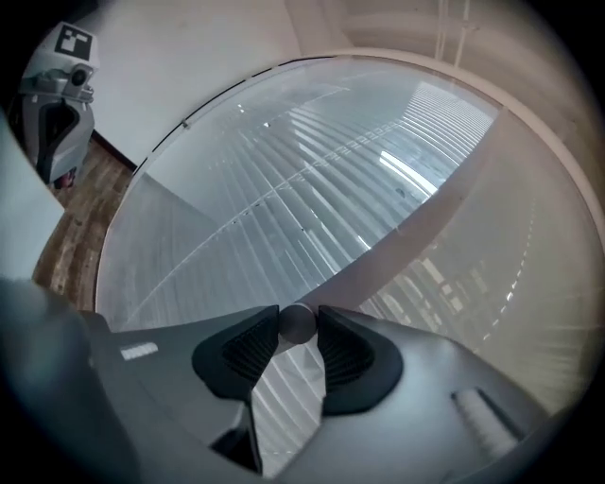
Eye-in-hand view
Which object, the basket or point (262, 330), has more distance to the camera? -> not in this picture
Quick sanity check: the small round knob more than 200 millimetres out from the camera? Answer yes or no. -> no
